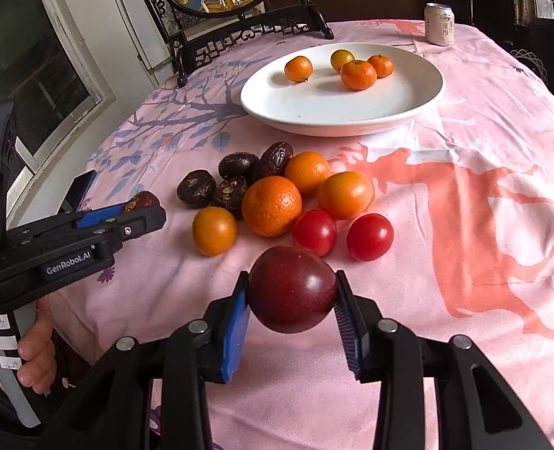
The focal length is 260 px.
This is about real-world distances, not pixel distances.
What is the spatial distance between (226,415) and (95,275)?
0.706ft

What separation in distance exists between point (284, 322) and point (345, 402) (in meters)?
0.07

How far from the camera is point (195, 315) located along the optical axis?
17.5 centimetres

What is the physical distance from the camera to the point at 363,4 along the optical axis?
0.80 m

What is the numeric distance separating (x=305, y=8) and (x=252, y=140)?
1.563ft

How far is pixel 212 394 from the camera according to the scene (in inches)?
5.19

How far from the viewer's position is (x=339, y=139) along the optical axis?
23.8cm

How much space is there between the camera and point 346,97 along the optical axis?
0.908ft

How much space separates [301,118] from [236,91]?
18.5 cm

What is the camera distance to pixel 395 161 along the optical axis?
20.6cm

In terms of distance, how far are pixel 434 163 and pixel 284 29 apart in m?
0.56

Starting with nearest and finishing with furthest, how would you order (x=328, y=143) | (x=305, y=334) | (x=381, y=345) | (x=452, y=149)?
(x=381, y=345), (x=305, y=334), (x=452, y=149), (x=328, y=143)

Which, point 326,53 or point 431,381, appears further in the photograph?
point 326,53

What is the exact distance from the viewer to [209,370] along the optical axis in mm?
66

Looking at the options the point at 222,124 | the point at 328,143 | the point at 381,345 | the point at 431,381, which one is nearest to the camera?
the point at 381,345

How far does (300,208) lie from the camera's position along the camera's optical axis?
183mm

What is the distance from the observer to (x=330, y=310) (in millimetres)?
106

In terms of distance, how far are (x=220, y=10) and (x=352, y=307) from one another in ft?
2.21

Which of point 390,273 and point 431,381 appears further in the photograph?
point 390,273

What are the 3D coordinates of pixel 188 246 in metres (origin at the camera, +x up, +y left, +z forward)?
(-0.020, 0.079, 0.218)

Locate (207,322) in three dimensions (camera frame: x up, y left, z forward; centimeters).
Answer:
(-3.5, 2.5, 8.3)

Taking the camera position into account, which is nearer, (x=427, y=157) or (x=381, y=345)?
(x=381, y=345)

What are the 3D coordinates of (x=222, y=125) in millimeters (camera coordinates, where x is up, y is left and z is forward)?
(134, 76, 325)
